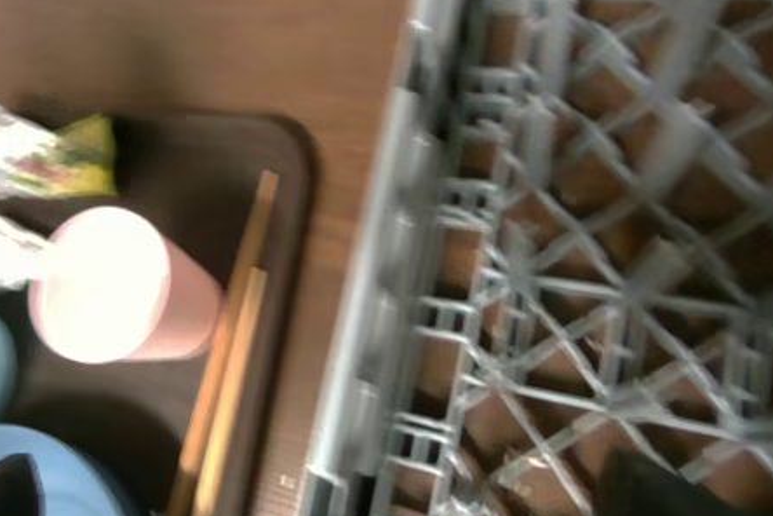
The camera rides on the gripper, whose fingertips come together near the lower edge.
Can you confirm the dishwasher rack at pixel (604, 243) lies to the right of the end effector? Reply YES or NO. YES.
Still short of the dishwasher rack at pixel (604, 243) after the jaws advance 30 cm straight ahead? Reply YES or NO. NO.
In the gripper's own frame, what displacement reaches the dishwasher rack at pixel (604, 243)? 14.2 cm right, then 2.4 cm down, then 19.7 cm forward.
